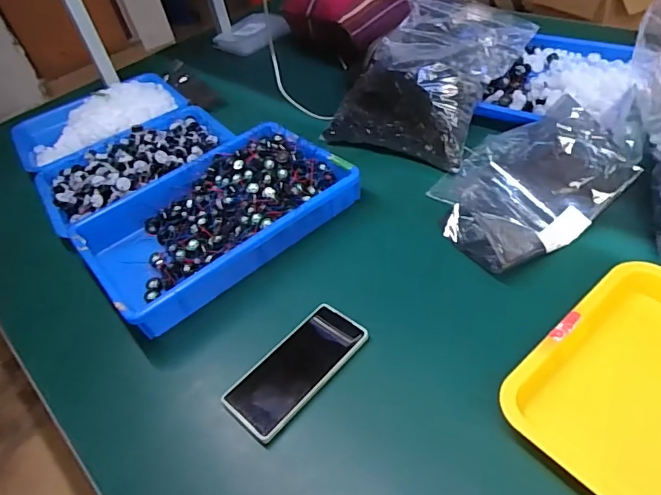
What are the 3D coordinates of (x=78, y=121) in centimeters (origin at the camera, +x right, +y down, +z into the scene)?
(-42.0, -21.1, 81.4)

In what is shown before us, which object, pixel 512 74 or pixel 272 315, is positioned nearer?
pixel 272 315

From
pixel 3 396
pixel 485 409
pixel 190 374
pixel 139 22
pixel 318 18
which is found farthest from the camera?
pixel 139 22

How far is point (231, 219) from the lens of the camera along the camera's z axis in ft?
2.060

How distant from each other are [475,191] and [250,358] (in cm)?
34.9

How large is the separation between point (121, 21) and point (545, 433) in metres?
2.173

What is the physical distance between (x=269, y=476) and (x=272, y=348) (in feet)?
0.441

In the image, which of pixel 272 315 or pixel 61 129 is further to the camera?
pixel 61 129

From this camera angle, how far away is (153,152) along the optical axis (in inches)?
29.32

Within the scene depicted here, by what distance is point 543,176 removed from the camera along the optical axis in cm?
62.6

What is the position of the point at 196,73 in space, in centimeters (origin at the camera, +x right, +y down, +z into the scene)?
(-27.3, -35.7, 98.7)

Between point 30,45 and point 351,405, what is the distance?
1.913 meters

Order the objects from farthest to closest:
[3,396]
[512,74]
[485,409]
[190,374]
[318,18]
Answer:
[3,396]
[318,18]
[512,74]
[190,374]
[485,409]

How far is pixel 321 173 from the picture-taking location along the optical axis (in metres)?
0.678

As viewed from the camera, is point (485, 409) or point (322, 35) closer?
point (485, 409)

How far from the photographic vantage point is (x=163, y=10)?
7.062ft

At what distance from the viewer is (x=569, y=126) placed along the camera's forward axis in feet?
1.951

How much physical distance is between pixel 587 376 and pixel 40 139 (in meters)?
0.854

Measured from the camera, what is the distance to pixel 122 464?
0.486 meters

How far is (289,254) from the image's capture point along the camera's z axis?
24.88 inches

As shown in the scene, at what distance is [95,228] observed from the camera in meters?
0.646

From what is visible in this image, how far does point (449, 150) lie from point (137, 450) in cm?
54.0

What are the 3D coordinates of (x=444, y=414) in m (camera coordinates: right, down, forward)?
(0.108, 0.158, 0.463)
